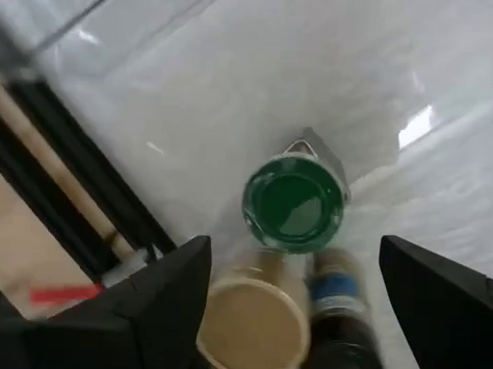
Q1. Is the tan jar at pixel (254, 324) offset to the left relative to the end effector? Return a boolean.
A1. true

Q2. which direction should the gripper slide sideways so it gets farther from the dark-lidded jar at pixel (343, 313)?
A2. left

Q3. Would the gripper's fingertips need to travel more than 20 millimetres in a straight line to reach the green jar at pixel (294, 204)? Return a boolean.
A3. true

Q4. If the robot picked up the green jar at pixel (294, 204) and carried it over to the tan jar at pixel (254, 324), would it move up or down in the image?
A4. down

